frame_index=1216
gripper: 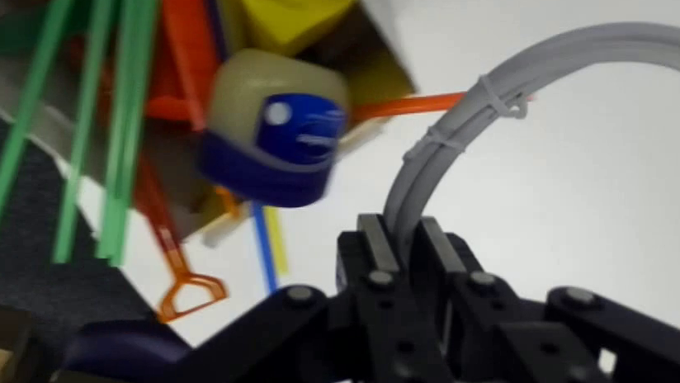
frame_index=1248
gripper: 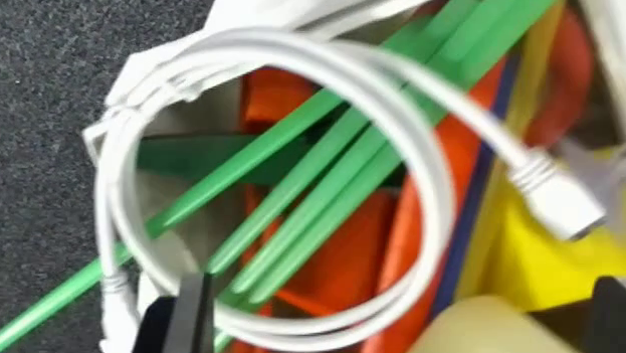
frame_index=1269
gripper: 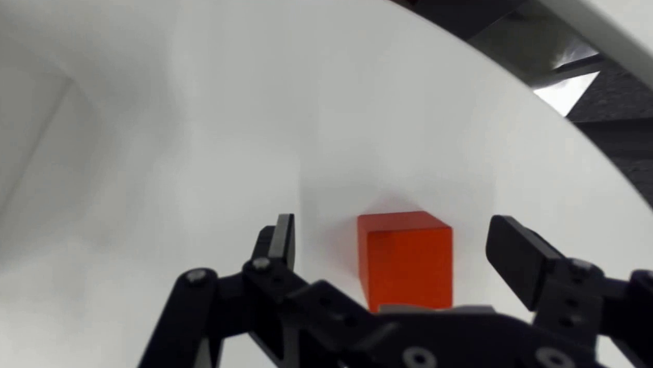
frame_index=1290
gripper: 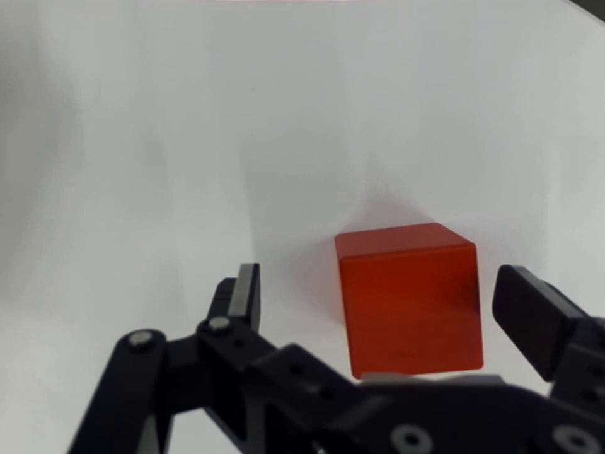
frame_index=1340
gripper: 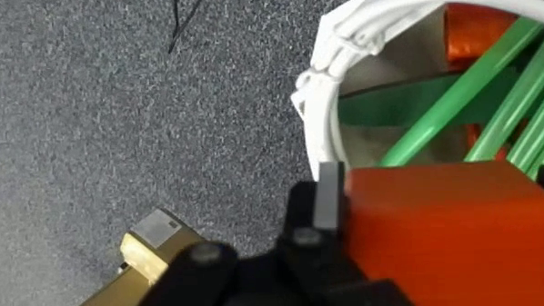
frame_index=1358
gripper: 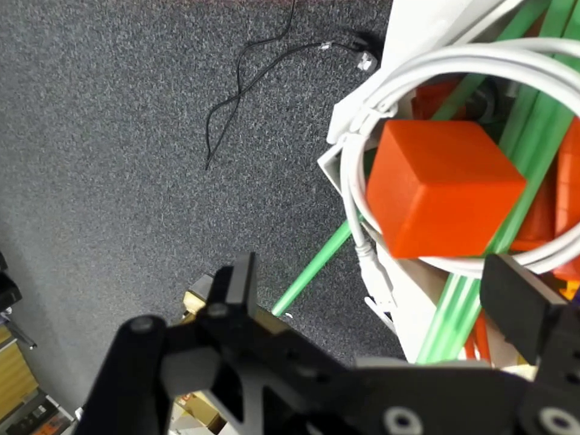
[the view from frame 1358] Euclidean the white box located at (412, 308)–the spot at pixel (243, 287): 0.19 meters
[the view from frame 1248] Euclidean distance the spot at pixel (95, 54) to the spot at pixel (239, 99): 1.01 meters
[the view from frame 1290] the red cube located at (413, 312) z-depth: 0.16 meters
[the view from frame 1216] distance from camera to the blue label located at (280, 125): 0.25 meters
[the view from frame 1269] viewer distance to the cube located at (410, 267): 0.21 meters
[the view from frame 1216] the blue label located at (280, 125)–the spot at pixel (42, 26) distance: 0.13 meters
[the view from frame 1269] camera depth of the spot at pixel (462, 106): 0.24 meters
